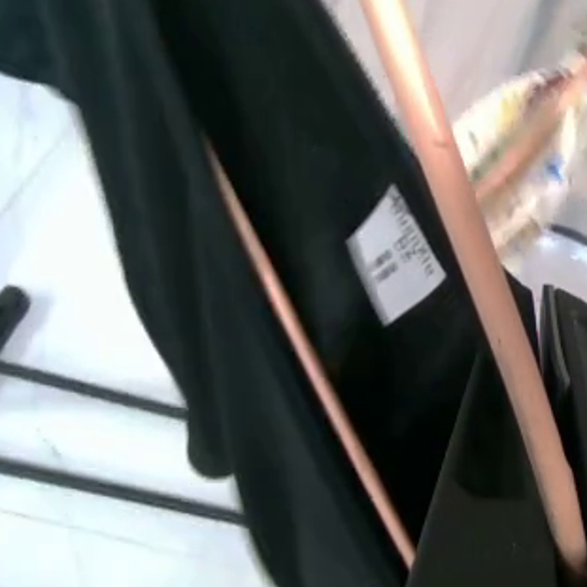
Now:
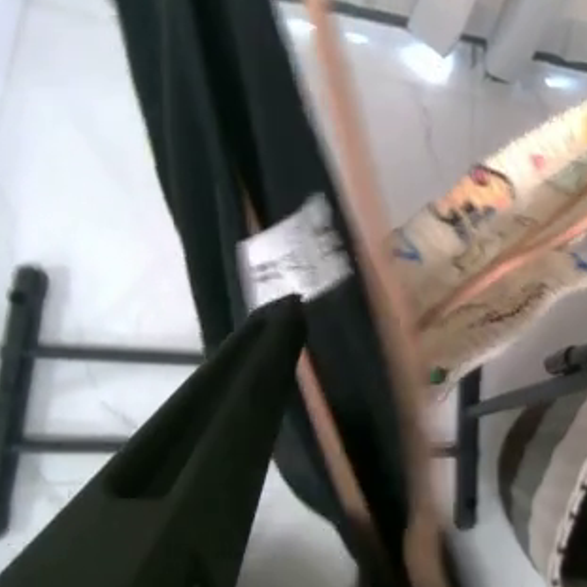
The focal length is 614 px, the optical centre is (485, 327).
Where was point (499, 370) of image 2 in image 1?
hidden
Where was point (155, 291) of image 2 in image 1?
[128, 336]
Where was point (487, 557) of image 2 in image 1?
out of view
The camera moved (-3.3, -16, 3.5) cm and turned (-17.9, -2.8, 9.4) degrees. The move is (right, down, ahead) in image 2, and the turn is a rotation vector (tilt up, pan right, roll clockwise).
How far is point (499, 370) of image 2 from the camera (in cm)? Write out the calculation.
In image 1: hidden, so can't triangulate
Depth by eye ~ 119.4 cm
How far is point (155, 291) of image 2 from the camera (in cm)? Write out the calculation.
In image 1: (128, 336)
Lens distortion: small
Corrected for the turn = (128, 336) rotated by (17.9, 2.8, -9.4) degrees = (148, 200)
Disparity in y = 200 - 291 = -91 px
Pixels from centre = 200 - 327 = -127 px
Depth = (focal length * move down - pixels from centre * move ahead) / disparity = (614 * (-16) - (-127) * 3.5) / (-91) = (-9824 - (-444.5)) / (-91) = -9379.5 / (-91) = 103.1 cm
